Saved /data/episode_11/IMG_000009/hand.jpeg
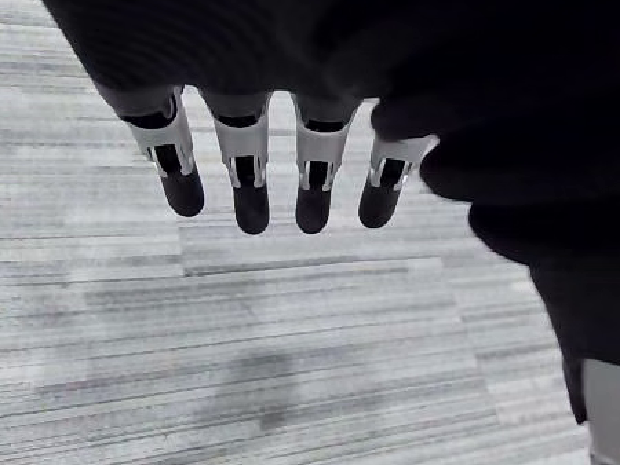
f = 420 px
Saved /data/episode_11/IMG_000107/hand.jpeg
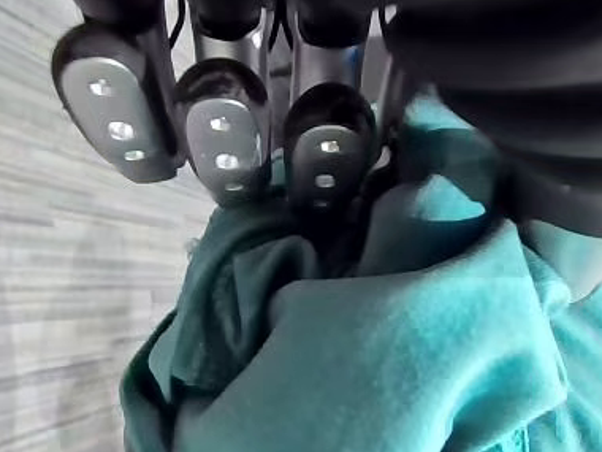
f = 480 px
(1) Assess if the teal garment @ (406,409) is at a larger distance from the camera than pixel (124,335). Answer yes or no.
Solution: No
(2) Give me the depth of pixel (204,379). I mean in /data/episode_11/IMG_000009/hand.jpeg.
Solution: ~56.6cm
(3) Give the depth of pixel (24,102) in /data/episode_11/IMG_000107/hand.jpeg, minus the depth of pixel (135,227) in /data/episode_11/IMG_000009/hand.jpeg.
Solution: 16.8cm
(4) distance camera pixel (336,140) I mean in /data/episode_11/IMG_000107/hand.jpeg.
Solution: ~9.6cm
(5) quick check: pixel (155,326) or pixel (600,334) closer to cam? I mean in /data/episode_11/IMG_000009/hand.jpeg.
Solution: Pixel (600,334)
